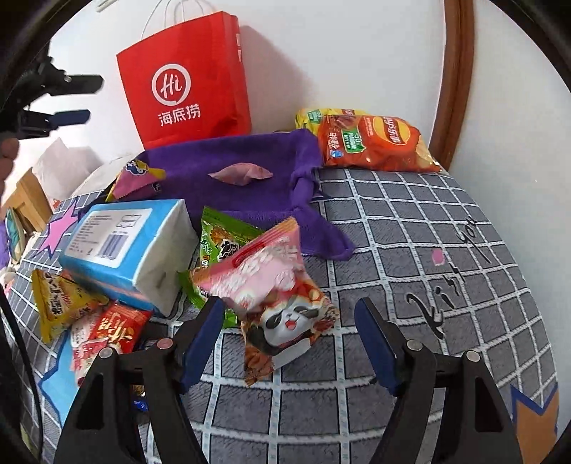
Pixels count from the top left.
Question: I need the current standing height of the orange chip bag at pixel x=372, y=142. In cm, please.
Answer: 6.3 cm.

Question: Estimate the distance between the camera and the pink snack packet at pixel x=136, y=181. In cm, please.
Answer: 22.9 cm.

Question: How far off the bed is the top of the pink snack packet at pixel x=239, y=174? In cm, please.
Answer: 2.9 cm.

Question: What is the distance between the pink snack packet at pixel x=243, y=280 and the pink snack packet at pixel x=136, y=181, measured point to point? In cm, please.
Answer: 23.7 cm.

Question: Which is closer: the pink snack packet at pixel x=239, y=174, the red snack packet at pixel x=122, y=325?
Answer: The red snack packet.

